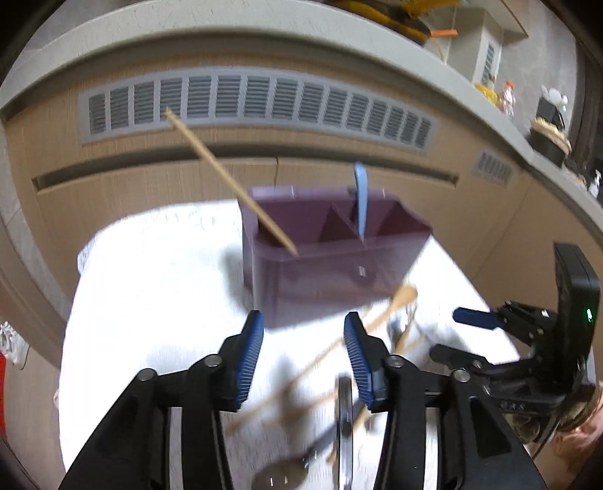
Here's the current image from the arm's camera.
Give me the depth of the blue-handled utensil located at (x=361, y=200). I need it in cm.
24.0 cm
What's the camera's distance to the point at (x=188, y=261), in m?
0.262 m
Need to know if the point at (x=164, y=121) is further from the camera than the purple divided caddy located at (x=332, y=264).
yes
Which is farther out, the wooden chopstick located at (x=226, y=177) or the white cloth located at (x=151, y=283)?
the white cloth
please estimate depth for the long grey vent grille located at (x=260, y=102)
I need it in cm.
25.0 cm
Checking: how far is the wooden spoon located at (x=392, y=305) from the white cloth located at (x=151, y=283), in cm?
28.8 cm
